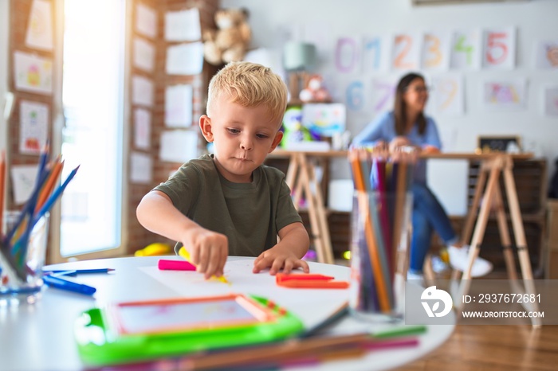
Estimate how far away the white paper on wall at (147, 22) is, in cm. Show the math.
Edges: (145, 5), (145, 35)
True size across the line of sight ≈ 21.3 cm
Size in the image = 35 - 5 = 30 px
Focal length ≈ 520 px
Distance = focal length * true size / size in the image = 520 * 21.3 / 30 = 369.2 cm
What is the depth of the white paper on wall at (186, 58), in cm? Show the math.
Edges: (166, 58), (203, 58)
True size across the line of sight ≈ 27.3 cm
Size in the image = 203 - 166 = 37 px
Distance = focal length * true size / size in the image = 520 * 27.3 / 37 = 383.7 cm
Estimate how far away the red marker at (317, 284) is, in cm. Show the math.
Edges: (277, 284), (349, 284)
True size across the line of sight ≈ 9.0 cm
Size in the image = 349 - 277 = 72 px
Distance = focal length * true size / size in the image = 520 * 9.0 / 72 = 65.0 cm
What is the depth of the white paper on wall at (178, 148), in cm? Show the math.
Edges: (159, 147), (197, 147)
True size across the line of sight ≈ 28.2 cm
Size in the image = 197 - 159 = 38 px
Distance = focal length * true size / size in the image = 520 * 28.2 / 38 = 385.9 cm
